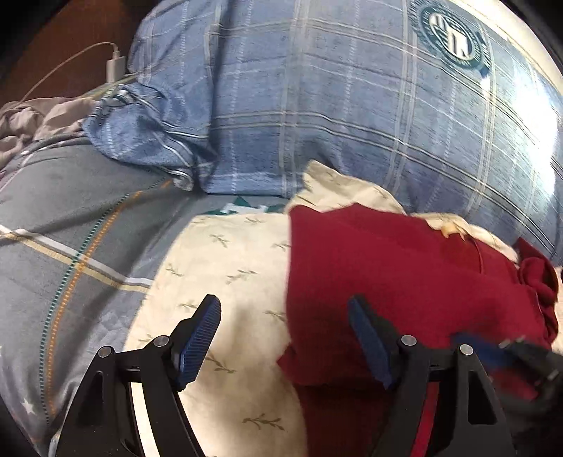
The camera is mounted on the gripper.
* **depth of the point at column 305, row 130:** 24.7 centimeters
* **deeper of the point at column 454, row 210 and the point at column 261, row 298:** the point at column 454, row 210
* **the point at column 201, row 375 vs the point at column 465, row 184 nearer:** the point at column 201, row 375
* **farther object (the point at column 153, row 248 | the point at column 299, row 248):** the point at column 153, row 248
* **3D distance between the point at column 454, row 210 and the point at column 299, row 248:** 26.7 centimeters
